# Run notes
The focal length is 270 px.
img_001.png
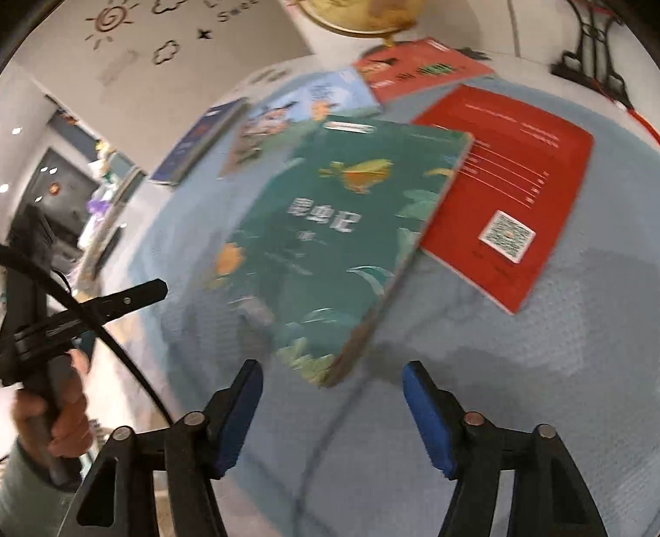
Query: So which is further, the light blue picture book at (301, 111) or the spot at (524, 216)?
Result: The light blue picture book at (301, 111).
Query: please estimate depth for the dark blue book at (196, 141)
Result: 41.2 centimetres.
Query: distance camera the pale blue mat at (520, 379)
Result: 10.7 centimetres.
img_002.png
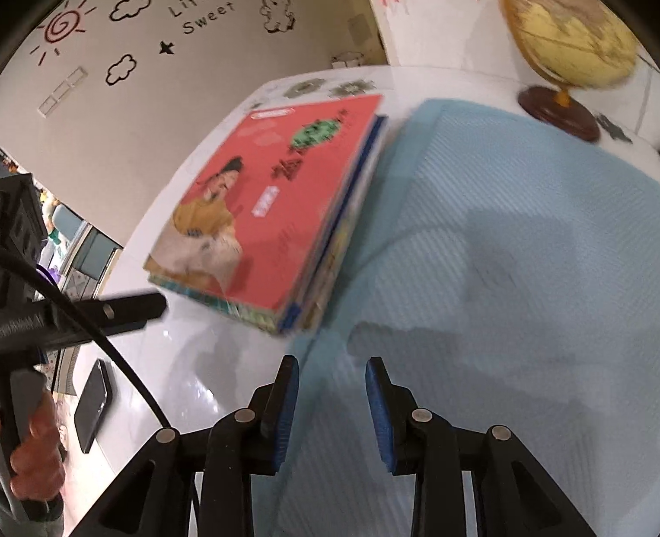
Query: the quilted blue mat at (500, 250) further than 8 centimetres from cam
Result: Yes.
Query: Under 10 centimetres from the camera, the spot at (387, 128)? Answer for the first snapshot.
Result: No.
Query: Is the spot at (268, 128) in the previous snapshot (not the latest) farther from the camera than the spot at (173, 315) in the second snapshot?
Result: Yes.
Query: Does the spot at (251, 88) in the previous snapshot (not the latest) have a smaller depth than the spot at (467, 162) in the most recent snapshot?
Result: No.
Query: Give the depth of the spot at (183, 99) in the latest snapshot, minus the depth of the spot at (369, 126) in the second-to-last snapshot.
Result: 76.8 centimetres.
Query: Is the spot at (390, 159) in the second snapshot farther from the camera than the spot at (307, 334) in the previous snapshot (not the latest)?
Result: Yes.
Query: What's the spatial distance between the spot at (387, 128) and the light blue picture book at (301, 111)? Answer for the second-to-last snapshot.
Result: 14.9 centimetres.
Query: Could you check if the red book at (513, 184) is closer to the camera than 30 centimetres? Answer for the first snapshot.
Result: Yes.
